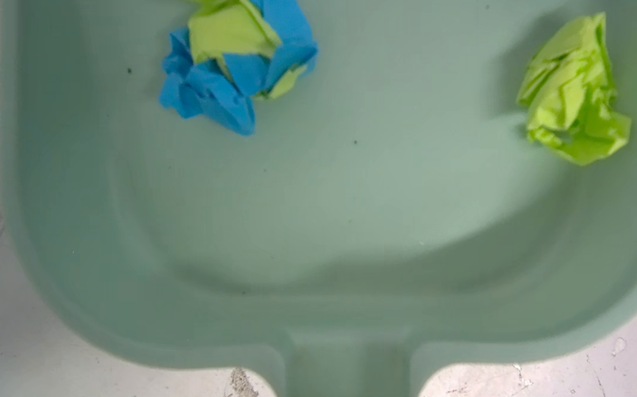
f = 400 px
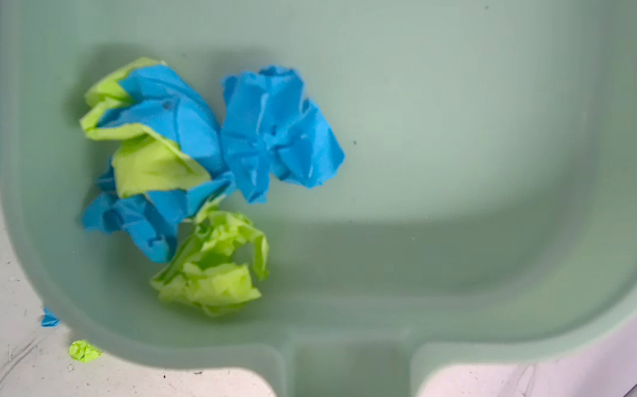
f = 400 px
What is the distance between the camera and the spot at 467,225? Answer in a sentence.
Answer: The range from the camera to the spot at 467,225 is 10.6 cm.
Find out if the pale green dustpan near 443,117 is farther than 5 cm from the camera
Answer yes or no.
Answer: yes
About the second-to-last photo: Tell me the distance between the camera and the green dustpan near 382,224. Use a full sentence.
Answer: The distance between the camera and the green dustpan near 382,224 comes out to 10.5 cm.
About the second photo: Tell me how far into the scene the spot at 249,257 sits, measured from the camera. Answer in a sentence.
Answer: The camera sees the spot at 249,257 at a depth of 11.2 cm.
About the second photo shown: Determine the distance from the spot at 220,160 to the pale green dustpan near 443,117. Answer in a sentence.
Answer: The vector from the spot at 220,160 to the pale green dustpan near 443,117 has a length of 6.1 cm.
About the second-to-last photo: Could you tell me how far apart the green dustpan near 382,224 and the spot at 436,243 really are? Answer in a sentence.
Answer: The direct distance between the green dustpan near 382,224 and the spot at 436,243 works out to 1.5 cm.
